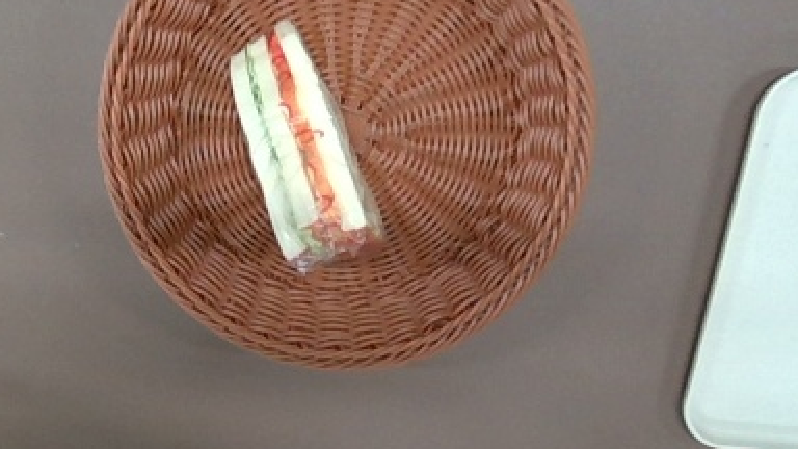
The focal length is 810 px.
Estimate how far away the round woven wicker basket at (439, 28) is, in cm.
47.5
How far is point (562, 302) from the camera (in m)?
0.558
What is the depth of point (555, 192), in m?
0.479
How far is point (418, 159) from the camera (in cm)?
51.6
